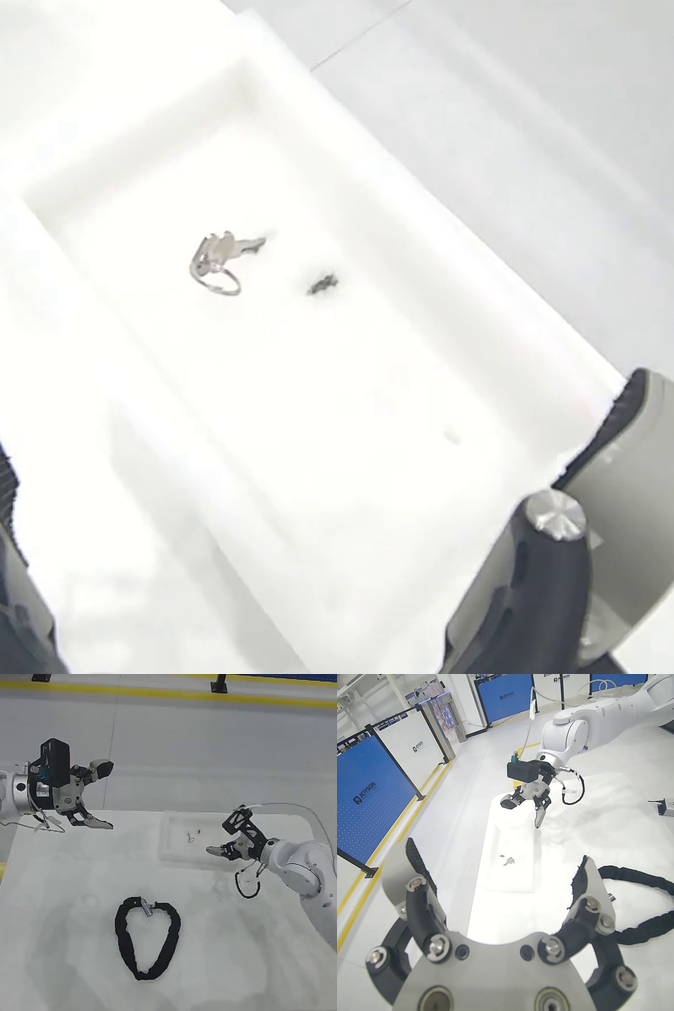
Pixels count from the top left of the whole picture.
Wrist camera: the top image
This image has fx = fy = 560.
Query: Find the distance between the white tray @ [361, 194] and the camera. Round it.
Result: 25 cm
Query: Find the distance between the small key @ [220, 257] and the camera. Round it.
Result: 27 cm
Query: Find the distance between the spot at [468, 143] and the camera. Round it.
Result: 109 cm
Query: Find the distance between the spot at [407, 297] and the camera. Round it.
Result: 27 cm
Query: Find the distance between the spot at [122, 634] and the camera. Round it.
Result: 22 cm
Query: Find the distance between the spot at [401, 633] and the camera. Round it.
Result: 24 cm
